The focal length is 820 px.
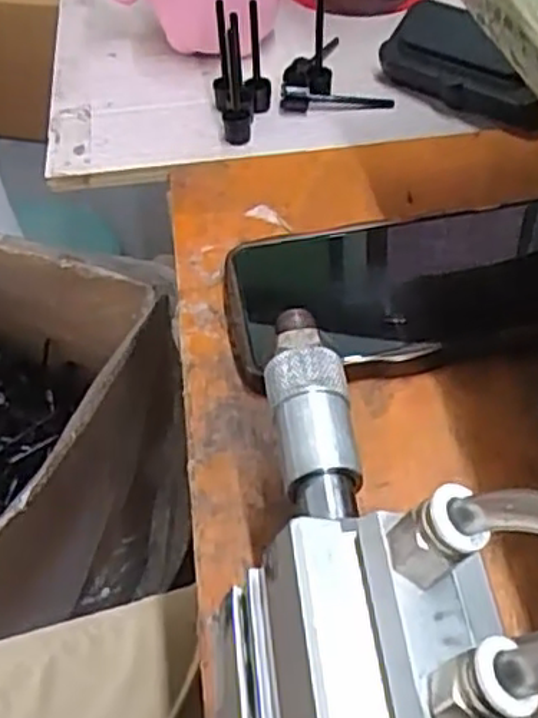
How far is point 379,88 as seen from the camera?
0.46 meters

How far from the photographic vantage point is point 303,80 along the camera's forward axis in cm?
44.8

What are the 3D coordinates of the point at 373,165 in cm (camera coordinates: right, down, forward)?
(5.3, -9.9, 41.1)

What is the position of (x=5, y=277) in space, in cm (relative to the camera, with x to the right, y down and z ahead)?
(-26.7, -8.4, 83.8)

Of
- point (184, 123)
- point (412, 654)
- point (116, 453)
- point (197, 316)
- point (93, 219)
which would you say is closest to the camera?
point (412, 654)

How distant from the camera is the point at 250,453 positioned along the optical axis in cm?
31.1

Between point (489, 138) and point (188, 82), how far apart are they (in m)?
0.18

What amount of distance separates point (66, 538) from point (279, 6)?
437 mm

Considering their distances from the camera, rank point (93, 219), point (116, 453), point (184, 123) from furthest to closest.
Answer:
point (93, 219), point (116, 453), point (184, 123)

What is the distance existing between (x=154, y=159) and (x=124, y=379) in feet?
0.99

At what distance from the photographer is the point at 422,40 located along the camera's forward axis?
435 millimetres

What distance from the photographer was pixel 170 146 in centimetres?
43.0

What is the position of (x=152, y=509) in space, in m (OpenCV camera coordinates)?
(-0.104, 0.133, 0.758)

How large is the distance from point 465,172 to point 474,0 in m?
0.15

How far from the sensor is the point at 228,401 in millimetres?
326

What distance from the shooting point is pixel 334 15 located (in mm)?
515

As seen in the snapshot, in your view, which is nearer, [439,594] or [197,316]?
[439,594]

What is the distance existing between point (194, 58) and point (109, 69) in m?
0.05

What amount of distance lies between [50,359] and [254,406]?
67.6cm

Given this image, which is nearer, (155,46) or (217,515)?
(217,515)

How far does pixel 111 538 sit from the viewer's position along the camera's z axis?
2.542 feet

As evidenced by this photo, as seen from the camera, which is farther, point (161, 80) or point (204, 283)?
point (161, 80)

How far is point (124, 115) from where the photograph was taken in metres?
0.46
